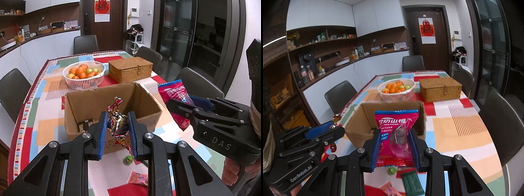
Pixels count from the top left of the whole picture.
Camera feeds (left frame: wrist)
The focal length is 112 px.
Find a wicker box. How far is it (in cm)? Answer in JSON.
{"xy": [130, 70], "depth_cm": 61.5}
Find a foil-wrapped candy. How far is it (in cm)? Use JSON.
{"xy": [118, 124], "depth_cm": 11.0}
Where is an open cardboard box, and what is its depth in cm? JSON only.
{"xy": [89, 106], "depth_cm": 35.6}
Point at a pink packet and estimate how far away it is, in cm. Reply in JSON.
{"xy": [138, 179], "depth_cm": 22.1}
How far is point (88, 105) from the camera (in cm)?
35.2
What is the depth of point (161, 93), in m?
0.154
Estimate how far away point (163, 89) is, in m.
0.155
